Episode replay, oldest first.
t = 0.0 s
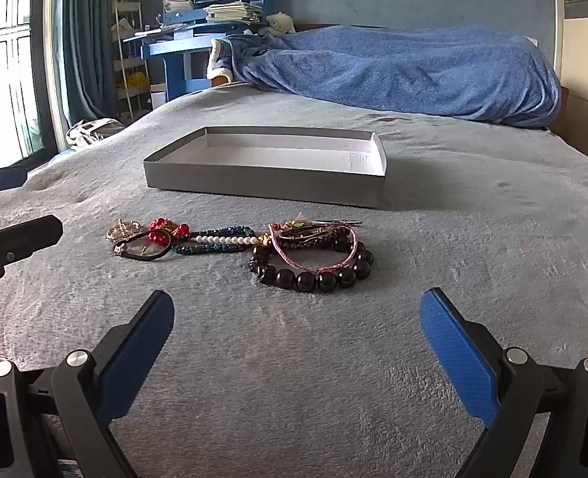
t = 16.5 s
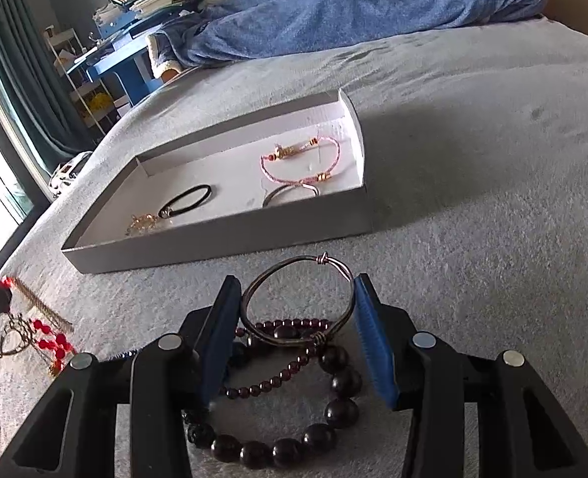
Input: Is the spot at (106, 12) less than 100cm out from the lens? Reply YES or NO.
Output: NO
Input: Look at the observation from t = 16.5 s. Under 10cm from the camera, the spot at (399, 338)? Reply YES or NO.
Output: YES
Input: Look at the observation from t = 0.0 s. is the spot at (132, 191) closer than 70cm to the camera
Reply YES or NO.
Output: YES
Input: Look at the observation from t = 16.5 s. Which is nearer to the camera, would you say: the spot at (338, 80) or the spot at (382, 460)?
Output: the spot at (382, 460)
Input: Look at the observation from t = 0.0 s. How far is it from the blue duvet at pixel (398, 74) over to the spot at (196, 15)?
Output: 143.4cm
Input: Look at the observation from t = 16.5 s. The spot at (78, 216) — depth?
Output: 38.7cm
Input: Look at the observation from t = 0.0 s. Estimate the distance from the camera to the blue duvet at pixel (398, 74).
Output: 92.6cm
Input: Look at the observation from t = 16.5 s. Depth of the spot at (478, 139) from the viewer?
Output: 22.9cm
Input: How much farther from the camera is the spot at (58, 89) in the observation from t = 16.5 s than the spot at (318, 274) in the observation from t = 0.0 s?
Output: 122.0cm
